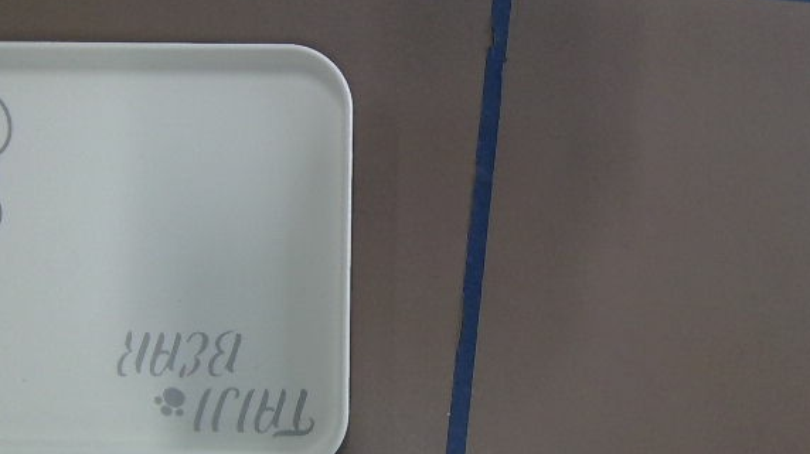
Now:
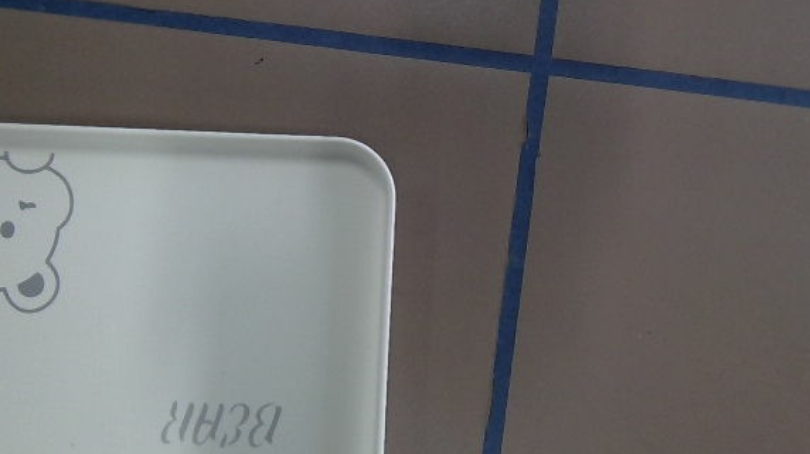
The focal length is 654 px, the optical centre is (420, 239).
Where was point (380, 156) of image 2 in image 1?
[335, 65]
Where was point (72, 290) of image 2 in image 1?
[16, 219]
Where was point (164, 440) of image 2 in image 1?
[120, 373]
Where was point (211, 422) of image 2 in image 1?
[168, 352]
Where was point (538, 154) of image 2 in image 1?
[505, 59]
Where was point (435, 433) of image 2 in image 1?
[403, 356]
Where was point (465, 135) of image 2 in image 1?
[426, 40]
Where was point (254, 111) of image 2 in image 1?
[199, 21]
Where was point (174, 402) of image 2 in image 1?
[129, 332]
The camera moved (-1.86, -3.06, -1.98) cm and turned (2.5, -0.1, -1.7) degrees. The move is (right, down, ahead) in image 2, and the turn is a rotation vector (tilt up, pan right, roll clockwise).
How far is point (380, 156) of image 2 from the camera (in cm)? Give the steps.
In image 1: (335, 65)
Lens distortion: small
With the camera's turn undone = (335, 65) rotated by (-2.5, 0.1, 1.7) degrees = (342, 93)
Parallax in y = 93 - 156 = -63 px
Pixels from centre = 93 - 239 = -146 px
Depth = (focal length * move down - pixels from centre * move ahead) / parallax = (654 * (-3.06) - (-146) * (-1.98)) / (-63) = (-2001.24 - 289.08) / (-63) = -2290.32 / (-63) = 36.4 cm
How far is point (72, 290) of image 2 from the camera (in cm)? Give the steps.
In image 1: (16, 219)
Lens distortion: small
With the camera's turn undone = (16, 219) rotated by (-2.5, 0.1, 1.7) degrees = (18, 236)
Parallax in x = 18 - 72 = -54 px
Pixels from centre = 18 - 420 = -402 px
Depth = (focal length * move right - pixels from centre * move ahead) / parallax = (654 * (-1.86) - (-402) * (-1.98)) / (-54) = (-1216.44 - 795.96) / (-54) = -2012.4 / (-54) = 37.3 cm
